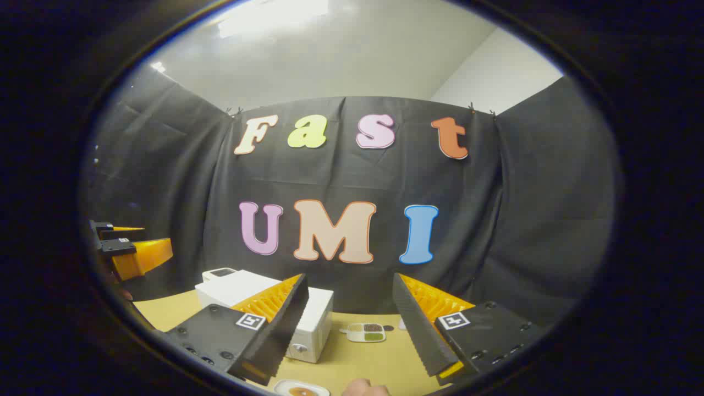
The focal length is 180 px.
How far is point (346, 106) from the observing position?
86.0cm

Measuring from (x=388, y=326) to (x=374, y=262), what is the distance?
0.363m

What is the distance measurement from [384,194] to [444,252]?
16.73 inches

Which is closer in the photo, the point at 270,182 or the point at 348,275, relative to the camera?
the point at 348,275

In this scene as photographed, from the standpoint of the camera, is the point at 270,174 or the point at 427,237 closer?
the point at 427,237

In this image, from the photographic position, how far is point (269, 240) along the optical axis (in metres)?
0.799

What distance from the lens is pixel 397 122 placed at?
811 millimetres

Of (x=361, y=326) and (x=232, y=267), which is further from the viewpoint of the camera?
(x=232, y=267)

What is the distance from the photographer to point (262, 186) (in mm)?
843

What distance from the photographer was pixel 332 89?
1765 mm

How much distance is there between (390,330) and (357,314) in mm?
206

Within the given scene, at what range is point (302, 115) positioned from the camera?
88.5 centimetres

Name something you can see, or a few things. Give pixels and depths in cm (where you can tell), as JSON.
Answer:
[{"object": "wooden table", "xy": [379, 357]}, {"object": "microwave oven", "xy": [313, 324], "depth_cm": 34.0}]

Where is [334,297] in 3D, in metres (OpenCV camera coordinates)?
(-0.093, 0.529, 0.739)

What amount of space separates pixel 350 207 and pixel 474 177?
64.5 cm

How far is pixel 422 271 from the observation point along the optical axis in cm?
72.4

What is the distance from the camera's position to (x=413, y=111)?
809 mm

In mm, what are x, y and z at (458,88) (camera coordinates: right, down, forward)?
(1038, -1265, 1152)
